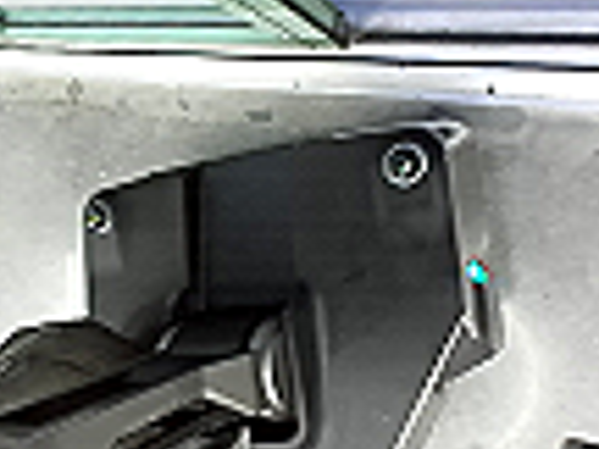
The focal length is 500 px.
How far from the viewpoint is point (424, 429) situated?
26.32 inches

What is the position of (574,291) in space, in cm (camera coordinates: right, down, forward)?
(46.1, 11.2, 81.0)

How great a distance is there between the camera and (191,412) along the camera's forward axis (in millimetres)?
490

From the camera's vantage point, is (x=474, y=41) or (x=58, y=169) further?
(x=58, y=169)

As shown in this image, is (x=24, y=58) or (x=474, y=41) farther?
(x=24, y=58)

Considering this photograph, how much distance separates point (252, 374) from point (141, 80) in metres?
0.819

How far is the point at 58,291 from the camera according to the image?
4.187 feet

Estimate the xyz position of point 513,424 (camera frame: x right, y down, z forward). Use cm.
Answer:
(37.8, 35.4, 86.1)

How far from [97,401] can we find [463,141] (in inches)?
21.72

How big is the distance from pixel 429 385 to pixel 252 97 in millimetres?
661

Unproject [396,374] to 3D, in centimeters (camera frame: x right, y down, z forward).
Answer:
(12.7, 19.6, 64.7)

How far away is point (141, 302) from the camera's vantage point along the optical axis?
839 millimetres

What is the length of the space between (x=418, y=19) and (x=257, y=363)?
640 mm

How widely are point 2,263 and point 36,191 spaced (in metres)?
0.226

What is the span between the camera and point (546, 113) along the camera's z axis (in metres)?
0.803

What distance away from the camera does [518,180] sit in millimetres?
829

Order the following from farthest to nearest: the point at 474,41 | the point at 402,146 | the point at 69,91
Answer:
the point at 69,91 → the point at 474,41 → the point at 402,146

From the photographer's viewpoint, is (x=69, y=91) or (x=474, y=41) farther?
(x=69, y=91)

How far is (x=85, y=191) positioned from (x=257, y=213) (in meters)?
0.651

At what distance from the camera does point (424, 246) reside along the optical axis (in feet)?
2.058

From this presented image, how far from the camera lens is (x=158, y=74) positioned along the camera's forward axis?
112.0cm

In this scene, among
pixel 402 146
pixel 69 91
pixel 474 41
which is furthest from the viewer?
pixel 69 91

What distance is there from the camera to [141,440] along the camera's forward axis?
1.414ft
